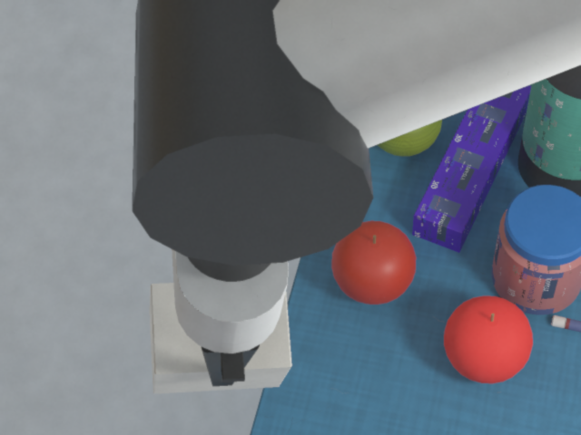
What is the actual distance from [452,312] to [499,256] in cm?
7.2

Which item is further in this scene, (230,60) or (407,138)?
(407,138)

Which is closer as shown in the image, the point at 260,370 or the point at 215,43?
the point at 215,43

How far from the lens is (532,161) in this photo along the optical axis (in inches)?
47.07

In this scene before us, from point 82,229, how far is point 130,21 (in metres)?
0.398

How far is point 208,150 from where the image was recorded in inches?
20.51

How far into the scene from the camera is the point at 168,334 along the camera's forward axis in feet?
2.630

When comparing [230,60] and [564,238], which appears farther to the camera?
[564,238]

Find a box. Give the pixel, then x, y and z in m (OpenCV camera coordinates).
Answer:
(469,169), at (0.162, -0.043, 1.199)

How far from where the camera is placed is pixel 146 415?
5.821ft

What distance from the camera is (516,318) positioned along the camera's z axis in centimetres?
108.6

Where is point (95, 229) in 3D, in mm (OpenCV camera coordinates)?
(-284, 18, 1935)

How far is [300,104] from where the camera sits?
0.527 metres

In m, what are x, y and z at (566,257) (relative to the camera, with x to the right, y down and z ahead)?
(0.223, 0.033, 1.076)

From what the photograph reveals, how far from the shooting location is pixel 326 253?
3.931 ft

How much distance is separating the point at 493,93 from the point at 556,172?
657mm

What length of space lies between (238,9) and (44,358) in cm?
134.6

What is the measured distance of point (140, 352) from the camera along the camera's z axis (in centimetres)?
182.5
